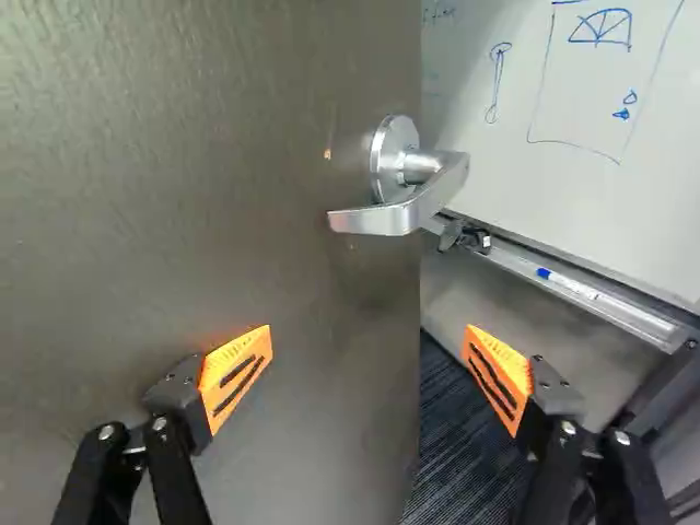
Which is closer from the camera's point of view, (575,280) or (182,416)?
(182,416)

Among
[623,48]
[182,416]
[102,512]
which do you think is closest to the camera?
[102,512]

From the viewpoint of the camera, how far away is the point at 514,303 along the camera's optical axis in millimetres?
861

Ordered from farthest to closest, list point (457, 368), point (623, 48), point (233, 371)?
1. point (457, 368)
2. point (623, 48)
3. point (233, 371)

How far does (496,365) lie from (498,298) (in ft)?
2.88

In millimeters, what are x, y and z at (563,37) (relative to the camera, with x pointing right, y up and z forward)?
(352, 407, 432)

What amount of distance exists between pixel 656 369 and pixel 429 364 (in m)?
0.75

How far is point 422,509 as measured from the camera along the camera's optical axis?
0.80 meters

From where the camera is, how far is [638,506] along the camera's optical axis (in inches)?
2.96

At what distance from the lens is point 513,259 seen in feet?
2.15

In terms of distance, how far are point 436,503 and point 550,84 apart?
113.8cm

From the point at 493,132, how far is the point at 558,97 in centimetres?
14.2

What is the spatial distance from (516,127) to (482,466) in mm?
1031

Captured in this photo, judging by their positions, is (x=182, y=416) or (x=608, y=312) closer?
(x=182, y=416)

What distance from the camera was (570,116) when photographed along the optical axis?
471mm

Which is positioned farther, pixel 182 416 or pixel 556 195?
pixel 556 195

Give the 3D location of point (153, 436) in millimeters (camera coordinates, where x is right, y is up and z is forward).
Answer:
(-79, -62, 98)

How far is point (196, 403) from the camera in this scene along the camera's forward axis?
113mm

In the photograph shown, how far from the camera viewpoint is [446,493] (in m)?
0.83

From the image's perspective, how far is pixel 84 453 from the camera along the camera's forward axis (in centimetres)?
9.0

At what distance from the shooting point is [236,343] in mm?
152

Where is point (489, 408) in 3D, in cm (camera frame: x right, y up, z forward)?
(51.3, -53.1, 102.3)

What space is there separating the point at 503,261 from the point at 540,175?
0.21m
